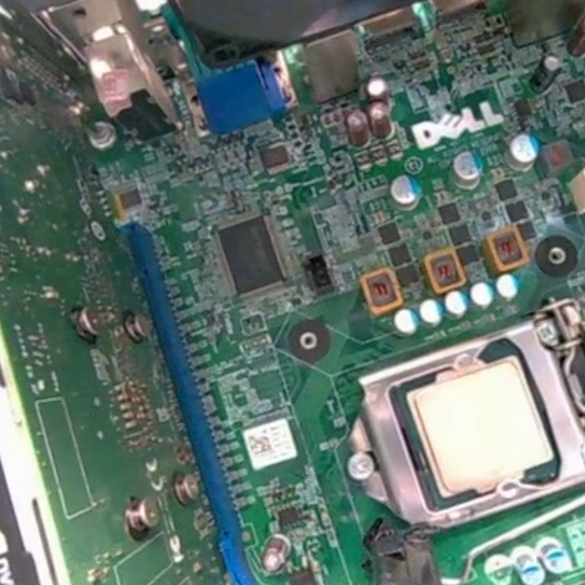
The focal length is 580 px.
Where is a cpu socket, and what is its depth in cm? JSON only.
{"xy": [479, 428], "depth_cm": 15.9}
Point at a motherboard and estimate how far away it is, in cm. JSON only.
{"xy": [442, 298], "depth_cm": 16.5}
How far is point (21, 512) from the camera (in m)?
0.094
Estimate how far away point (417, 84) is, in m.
0.176
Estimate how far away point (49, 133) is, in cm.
13.7
